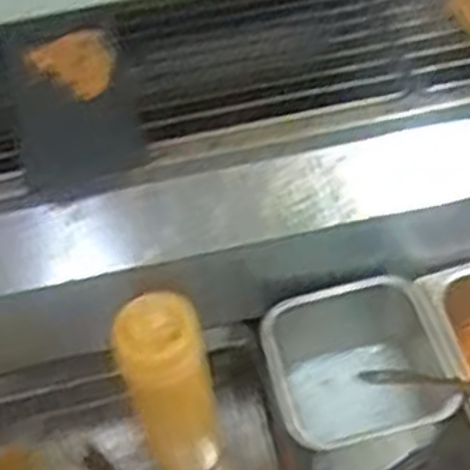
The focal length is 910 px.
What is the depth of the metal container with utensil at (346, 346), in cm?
78.0
